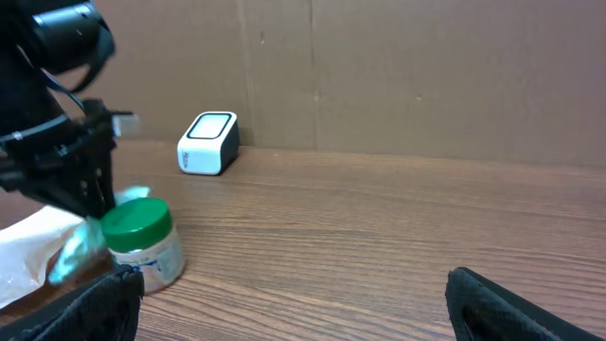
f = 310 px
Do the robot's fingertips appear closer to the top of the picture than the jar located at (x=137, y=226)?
no
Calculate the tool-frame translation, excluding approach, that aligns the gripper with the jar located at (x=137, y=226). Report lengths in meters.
left 0.160, down 0.104
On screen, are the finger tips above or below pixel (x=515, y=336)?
above
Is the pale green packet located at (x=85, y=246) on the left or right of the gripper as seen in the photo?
left
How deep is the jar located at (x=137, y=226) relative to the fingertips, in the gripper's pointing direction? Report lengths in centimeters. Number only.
17.6
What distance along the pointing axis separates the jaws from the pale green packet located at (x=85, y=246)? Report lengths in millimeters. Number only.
191
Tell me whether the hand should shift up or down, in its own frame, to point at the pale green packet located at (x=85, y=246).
down
